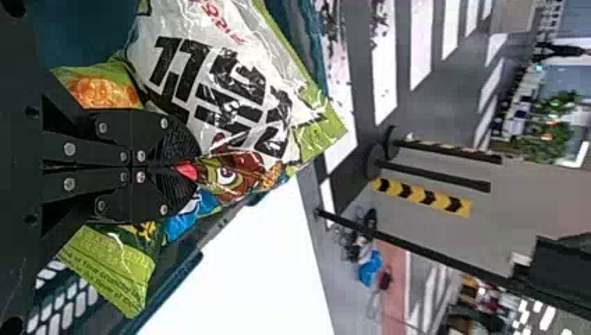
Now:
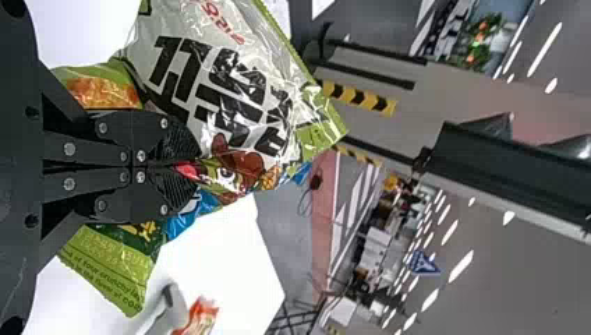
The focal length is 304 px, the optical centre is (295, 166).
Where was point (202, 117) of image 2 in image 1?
moved
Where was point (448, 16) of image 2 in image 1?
[512, 98]
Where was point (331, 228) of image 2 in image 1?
[404, 331]
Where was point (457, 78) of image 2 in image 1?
[540, 175]
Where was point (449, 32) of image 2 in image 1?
[516, 114]
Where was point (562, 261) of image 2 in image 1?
out of view
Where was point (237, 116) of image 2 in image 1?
moved
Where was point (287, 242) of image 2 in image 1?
out of view
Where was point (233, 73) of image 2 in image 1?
moved
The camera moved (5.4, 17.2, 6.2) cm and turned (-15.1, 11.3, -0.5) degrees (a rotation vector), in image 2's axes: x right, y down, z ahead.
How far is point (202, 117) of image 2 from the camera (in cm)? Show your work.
Same point in image 1: it moved, so can't triangulate
Depth ~ 21.3 cm
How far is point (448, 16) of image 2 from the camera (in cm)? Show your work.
Same point in image 1: (512, 98)
Lens distortion: small
Without the rotation = (512, 98) rotated by (15.1, -11.3, 0.5) degrees = (447, 22)
Parallax in y = 22 - 16 = 6 px, too small to triangulate
Depth ~ 852.6 cm
